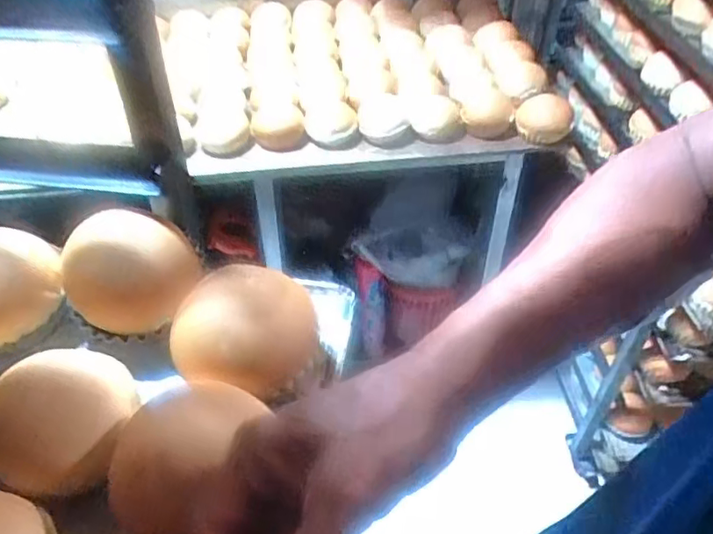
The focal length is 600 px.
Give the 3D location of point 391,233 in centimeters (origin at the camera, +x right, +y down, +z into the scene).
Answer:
(7.5, -7.2, 132.8)

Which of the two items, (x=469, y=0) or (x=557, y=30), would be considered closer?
(x=469, y=0)

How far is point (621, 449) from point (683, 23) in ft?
2.65

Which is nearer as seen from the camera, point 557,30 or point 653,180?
point 653,180

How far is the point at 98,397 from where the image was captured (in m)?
0.33

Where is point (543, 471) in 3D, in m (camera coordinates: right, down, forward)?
(0.449, 0.496, 1.437)

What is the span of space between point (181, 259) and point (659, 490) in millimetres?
304

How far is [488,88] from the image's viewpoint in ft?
3.75

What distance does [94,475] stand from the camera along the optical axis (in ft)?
1.06

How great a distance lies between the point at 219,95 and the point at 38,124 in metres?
0.44

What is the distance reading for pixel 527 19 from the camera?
1441mm

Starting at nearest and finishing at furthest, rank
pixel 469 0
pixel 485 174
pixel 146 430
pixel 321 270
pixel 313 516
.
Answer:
pixel 313 516
pixel 146 430
pixel 485 174
pixel 469 0
pixel 321 270

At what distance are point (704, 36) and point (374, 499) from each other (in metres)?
0.95

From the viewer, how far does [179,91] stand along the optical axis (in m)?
1.16

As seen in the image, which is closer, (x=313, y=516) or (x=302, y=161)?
(x=313, y=516)

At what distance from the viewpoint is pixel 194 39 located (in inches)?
51.35

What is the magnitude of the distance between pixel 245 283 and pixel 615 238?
0.684 feet

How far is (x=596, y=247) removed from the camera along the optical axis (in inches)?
12.16

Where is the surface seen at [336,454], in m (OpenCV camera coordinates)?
(-0.008, 0.074, 0.231)

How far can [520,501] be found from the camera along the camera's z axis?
1.45 m

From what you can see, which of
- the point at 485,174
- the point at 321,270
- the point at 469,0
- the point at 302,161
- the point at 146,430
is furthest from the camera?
the point at 321,270

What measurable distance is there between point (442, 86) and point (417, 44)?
109 mm

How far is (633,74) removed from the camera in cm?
121.1
